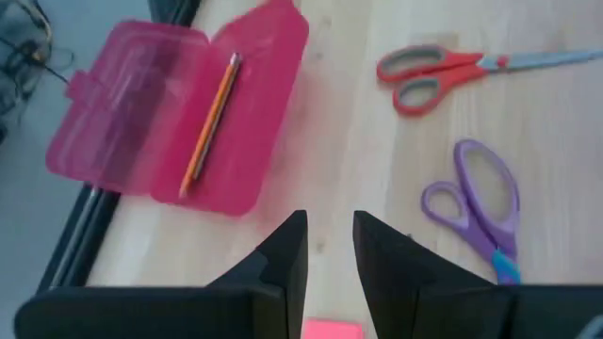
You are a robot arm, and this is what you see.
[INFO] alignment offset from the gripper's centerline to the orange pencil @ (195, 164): Left: 13 cm, down: 5 cm.
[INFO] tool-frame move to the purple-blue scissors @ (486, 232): Right: 14 cm, down: 7 cm, forward: 12 cm.
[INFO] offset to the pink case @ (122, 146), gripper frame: Left: 23 cm, down: 4 cm, forward: 25 cm.
